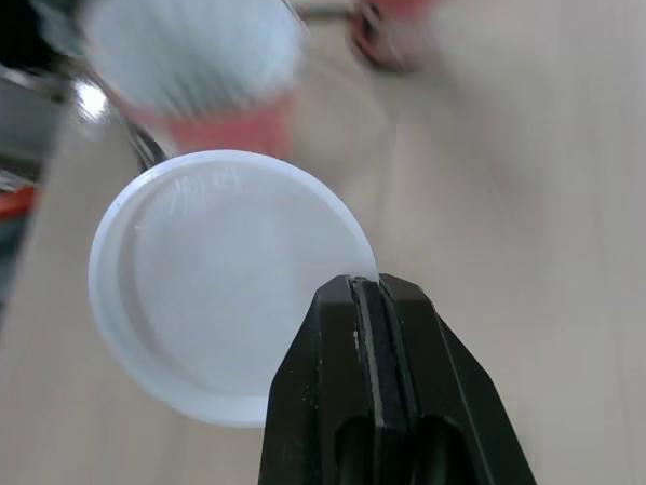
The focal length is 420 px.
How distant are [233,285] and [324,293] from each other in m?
0.040

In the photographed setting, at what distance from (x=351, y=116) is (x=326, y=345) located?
0.234 meters

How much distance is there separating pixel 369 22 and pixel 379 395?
0.948 ft

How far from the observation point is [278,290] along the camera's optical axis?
0.113 metres

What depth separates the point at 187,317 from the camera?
0.366ft

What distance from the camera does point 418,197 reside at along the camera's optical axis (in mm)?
268

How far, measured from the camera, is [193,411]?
0.104 meters

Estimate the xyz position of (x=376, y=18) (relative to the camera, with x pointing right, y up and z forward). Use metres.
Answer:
(0.037, 0.155, 0.291)

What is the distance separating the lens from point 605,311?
26.4 centimetres

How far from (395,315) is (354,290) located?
1.3 centimetres

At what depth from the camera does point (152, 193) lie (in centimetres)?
10.6

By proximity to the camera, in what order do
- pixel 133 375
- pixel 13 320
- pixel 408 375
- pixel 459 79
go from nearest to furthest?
pixel 408 375 → pixel 133 375 → pixel 13 320 → pixel 459 79

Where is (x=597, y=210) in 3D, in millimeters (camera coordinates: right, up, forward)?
(188, 22, 283)

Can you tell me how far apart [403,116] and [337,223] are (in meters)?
0.197

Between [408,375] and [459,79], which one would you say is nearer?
[408,375]

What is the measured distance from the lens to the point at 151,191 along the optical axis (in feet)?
0.346

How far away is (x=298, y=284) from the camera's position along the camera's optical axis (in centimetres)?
11.3

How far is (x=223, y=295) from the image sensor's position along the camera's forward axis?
0.113 meters

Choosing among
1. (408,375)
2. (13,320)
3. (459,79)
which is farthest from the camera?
(459,79)

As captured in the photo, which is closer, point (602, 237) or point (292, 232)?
point (292, 232)

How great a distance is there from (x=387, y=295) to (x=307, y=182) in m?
0.042

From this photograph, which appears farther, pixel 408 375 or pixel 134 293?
pixel 134 293

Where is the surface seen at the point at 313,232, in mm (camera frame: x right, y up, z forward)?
(-2, 2, 110)
